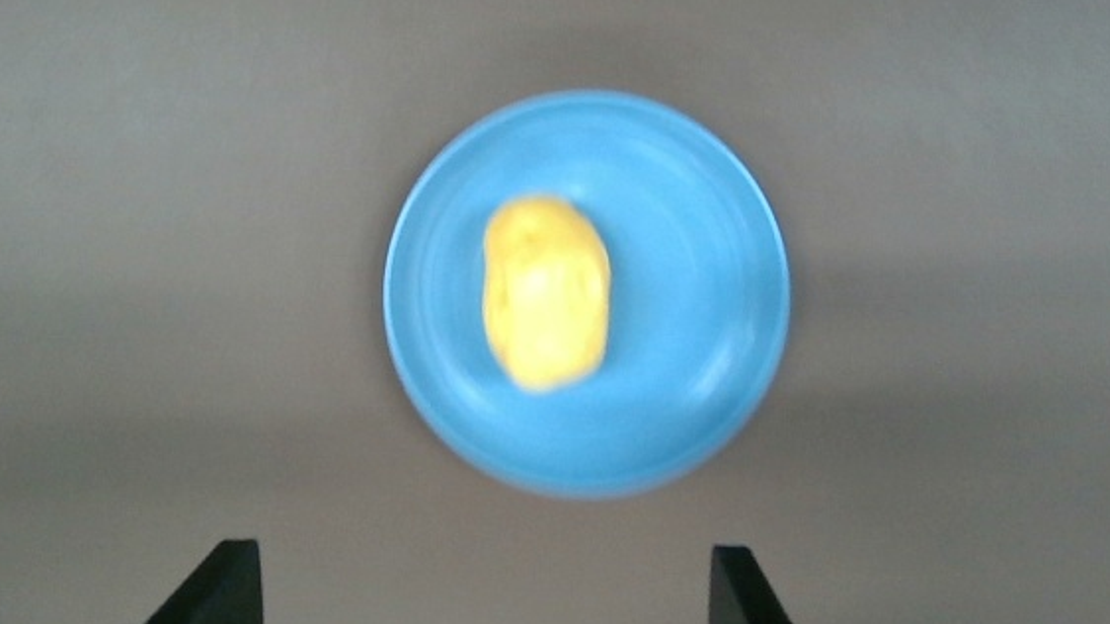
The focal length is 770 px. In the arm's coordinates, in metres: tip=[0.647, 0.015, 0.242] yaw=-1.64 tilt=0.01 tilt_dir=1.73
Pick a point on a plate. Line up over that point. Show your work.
Plate: pixel (684, 222)
Going straight down, the gripper lands at: (519, 362)
Gap right in the image ~ 0.083 m
Gap up in the image ~ 0.063 m
Image right, in the arm's axes = (cos(yaw), sin(yaw)) = (cos(-1.64), sin(-1.64)) = (-0.069, -0.998)
Image up, in the arm's axes = (-sin(yaw), cos(yaw)) = (0.998, -0.069)
Move = gap right * image right + gap up * image up = 0.083 * (-0.069, -0.998) + 0.063 * (0.998, -0.069) = (0.057, -0.087) m
Goal = tip + move = (0.647, 0.015) + (0.057, -0.087) = (0.704, -0.072) m
Distance to move = sqrt(0.057**2 + (-0.087)**2) = 0.104 m
Lined up before the move (within 0.02 m)? 0.104 >= 0.02, so no
